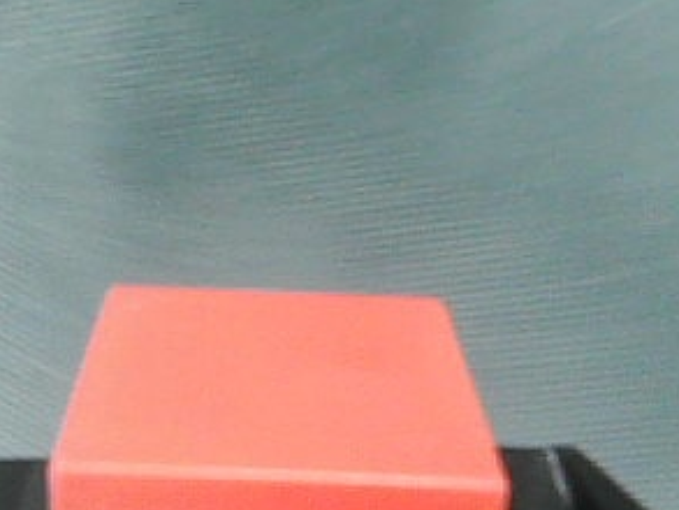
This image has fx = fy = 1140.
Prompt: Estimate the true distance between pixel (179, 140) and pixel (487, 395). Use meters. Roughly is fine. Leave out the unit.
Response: 0.07

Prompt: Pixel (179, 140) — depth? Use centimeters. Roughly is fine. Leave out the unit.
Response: 20

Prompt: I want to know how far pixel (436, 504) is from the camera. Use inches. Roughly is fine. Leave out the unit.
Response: 4

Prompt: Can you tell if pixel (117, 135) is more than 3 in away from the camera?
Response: yes

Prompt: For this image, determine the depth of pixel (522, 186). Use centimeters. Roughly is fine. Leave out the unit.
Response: 19

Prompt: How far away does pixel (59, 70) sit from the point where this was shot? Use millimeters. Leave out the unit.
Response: 195

